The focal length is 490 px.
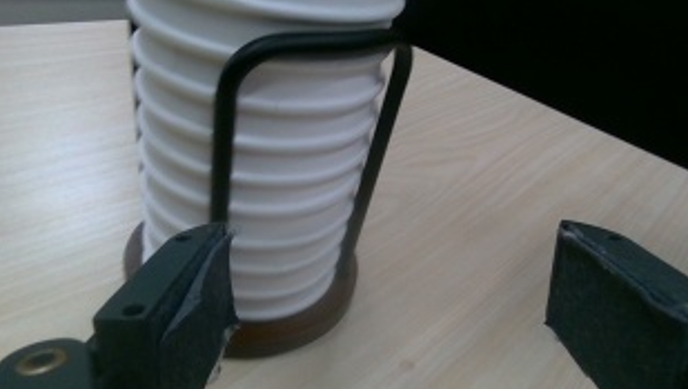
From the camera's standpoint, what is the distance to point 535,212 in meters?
0.333

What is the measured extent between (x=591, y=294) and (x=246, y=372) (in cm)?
14.1

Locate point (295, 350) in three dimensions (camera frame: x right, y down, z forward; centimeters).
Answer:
(-2.1, 6.6, 20.0)

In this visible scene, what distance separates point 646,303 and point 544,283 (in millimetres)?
212

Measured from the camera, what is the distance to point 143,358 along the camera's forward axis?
66 millimetres

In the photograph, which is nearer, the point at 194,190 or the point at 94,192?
the point at 194,190

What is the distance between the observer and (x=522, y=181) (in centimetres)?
36.7

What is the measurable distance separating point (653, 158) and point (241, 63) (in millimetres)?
459

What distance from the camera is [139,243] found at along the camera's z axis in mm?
216

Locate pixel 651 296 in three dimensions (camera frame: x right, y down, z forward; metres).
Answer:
(0.046, 0.015, 0.072)

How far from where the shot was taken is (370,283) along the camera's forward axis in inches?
9.57

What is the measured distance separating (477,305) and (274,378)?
0.368 ft

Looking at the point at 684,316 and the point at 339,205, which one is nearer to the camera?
the point at 684,316

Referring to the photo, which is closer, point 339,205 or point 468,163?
point 339,205

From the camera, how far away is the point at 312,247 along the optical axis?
7.25 inches

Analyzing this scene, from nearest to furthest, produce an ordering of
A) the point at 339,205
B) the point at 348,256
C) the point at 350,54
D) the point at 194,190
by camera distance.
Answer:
the point at 350,54 < the point at 194,190 < the point at 339,205 < the point at 348,256

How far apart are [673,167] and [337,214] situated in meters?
0.403

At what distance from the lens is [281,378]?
0.614 ft

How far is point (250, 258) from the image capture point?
0.174 m

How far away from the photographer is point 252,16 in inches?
5.04

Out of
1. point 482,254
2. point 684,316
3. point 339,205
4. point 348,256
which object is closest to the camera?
point 684,316

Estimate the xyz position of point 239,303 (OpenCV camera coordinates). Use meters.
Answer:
(-0.041, 0.043, 0.186)

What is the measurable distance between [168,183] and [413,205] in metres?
0.180
